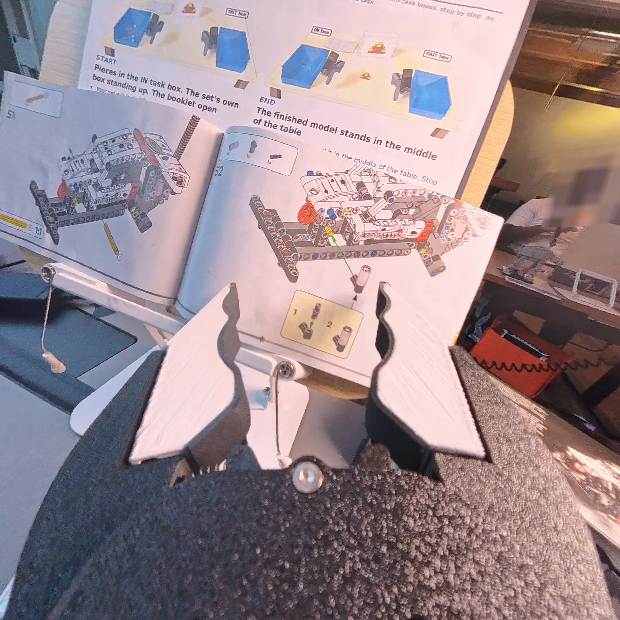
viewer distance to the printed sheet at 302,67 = 16.6 cm.
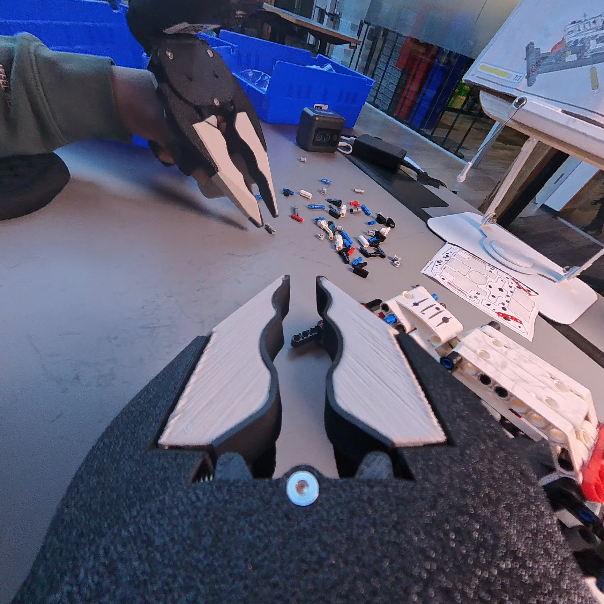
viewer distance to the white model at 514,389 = 12.7 cm.
